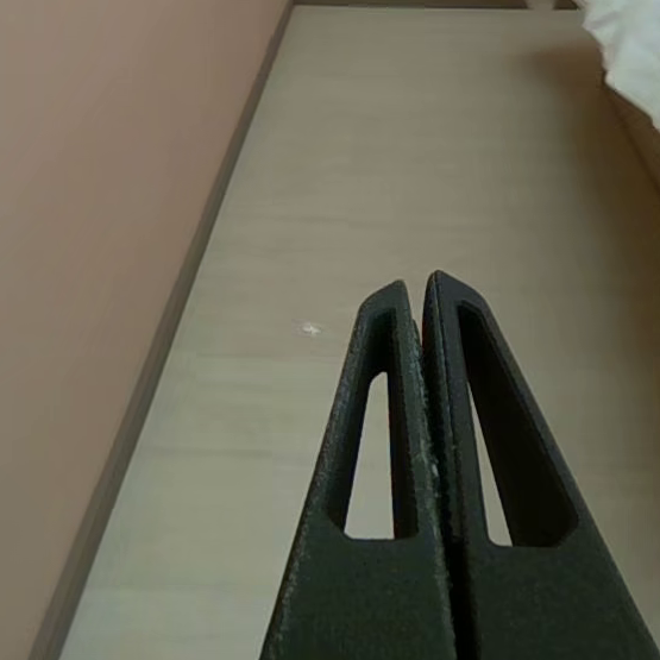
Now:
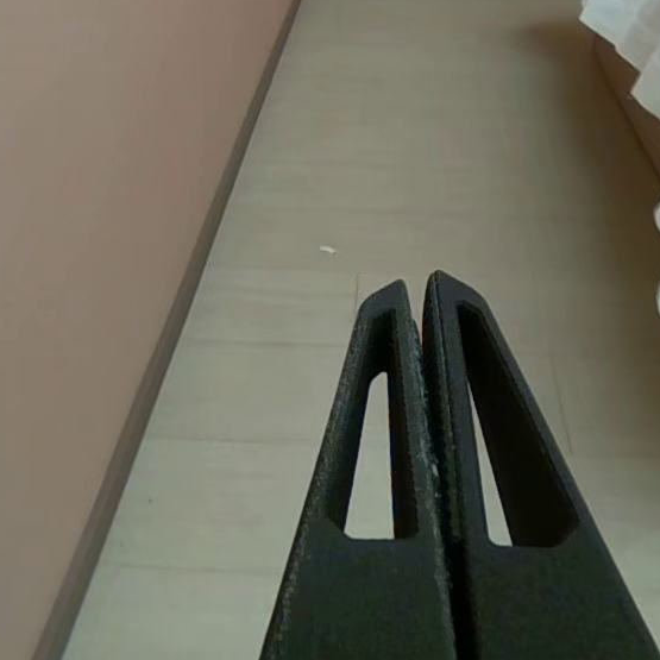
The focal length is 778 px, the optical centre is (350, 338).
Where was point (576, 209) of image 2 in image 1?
[592, 275]
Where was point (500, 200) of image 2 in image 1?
[506, 263]
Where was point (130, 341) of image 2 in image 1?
[66, 477]
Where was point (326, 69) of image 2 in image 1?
[313, 104]
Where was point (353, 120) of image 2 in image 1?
[343, 165]
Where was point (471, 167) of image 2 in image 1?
[473, 222]
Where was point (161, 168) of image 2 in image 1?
[108, 256]
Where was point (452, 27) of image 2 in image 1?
[450, 54]
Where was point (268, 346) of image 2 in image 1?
[239, 458]
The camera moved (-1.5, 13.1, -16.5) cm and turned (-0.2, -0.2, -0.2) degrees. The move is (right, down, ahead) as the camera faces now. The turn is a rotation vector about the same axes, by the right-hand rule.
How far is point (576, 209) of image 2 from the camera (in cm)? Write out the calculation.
In image 1: (592, 275)
Lens distortion: small
Without the rotation = (592, 275) rotated by (0.2, 0.2, 0.2) degrees = (595, 273)
Shift in y = 273 - 209 = 64 px
Pixels from centre = 273 - 338 = -65 px
Depth = (focal length * move down - pixels from centre * move ahead) / shift = (778 * 13.1 - (-65) * (-16.5)) / 64 = (10191.8 - 1072.5) / 64 = 9119.3 / 64 = 142.5 cm
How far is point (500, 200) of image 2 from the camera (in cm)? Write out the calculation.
In image 1: (506, 263)
Lens distortion: small
Without the rotation = (506, 263) rotated by (0.2, 0.2, 0.2) degrees = (509, 261)
Shift in y = 261 - 200 = 61 px
Pixels from centre = 261 - 338 = -77 px
Depth = (focal length * move down - pixels from centre * move ahead) / shift = (778 * 13.1 - (-77) * (-16.5)) / 61 = (10191.8 - 1270.5) / 61 = 8921.3 / 61 = 146.3 cm
